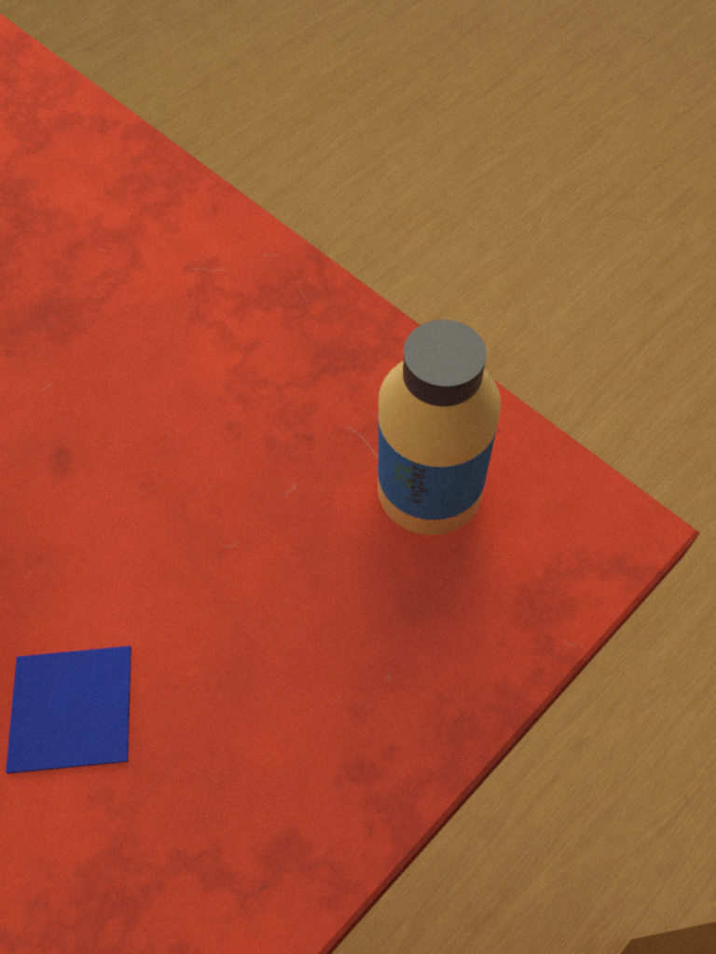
Point (63, 714) has a depth from the camera of thirty-seven centimetres.
Comparing how far point (326, 438) and the tile at (70, 710) are from the camera, the farther is point (326, 438).
The distance from the camera to the bottle at (436, 429) is thirty-four centimetres.
Of the two, point (333, 639) and point (472, 386), the farther is point (333, 639).
